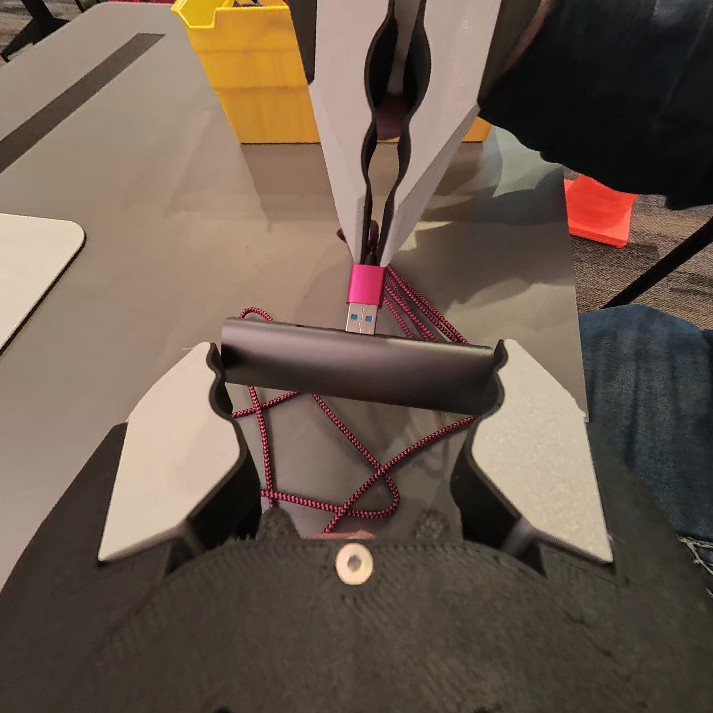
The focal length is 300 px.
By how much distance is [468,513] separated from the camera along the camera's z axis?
0.07 meters

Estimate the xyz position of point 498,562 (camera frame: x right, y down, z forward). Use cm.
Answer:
(2.3, 3.4, 4.9)

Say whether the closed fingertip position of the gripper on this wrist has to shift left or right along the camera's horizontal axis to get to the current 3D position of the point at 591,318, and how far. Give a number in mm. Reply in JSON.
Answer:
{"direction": "right", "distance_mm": 238}

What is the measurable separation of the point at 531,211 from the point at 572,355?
14.5 centimetres

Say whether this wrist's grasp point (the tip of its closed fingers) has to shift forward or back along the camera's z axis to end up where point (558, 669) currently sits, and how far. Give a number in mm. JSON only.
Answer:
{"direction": "back", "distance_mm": 104}

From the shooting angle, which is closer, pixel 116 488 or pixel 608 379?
pixel 116 488

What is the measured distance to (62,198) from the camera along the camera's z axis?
29.8cm

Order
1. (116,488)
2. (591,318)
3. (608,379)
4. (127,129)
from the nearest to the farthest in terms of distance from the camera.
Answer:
(116,488), (608,379), (591,318), (127,129)

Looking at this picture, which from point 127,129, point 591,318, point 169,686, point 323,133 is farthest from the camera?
point 127,129

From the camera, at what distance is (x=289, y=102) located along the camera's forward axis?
0.940ft

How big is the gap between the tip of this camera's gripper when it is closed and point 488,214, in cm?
20.9

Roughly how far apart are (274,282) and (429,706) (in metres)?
0.24

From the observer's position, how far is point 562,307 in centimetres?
22.3

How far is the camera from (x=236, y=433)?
7.7cm

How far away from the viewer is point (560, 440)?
0.07 metres

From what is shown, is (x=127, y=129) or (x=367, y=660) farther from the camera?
(x=127, y=129)

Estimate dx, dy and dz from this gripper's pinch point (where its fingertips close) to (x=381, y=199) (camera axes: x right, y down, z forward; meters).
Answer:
(0.024, -0.137, 0.139)

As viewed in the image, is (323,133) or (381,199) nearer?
(323,133)

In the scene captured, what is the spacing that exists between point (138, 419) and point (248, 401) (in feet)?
0.39

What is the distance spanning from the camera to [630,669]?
0.136 feet

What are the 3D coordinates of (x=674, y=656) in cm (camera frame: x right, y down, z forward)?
(4.5, 4.3, 4.3)

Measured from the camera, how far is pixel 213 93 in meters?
0.38

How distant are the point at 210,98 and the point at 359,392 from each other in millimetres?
459

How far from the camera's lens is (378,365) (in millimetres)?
119

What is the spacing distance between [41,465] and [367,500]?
20.2cm

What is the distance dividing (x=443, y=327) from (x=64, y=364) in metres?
0.28

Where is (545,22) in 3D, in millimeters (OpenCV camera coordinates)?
(105, -187, 167)
